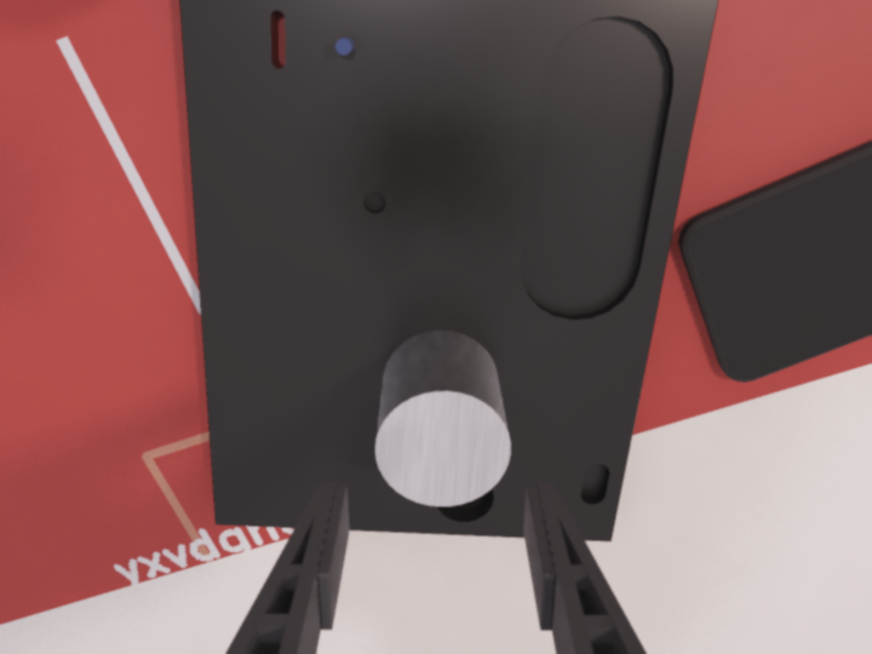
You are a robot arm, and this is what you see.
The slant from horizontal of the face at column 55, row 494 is 0°.
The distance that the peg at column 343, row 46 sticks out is 0.4 inches.
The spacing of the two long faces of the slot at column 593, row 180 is 1.6 inches.
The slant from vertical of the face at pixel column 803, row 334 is 90°.
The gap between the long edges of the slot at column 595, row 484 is 0.4 inches.
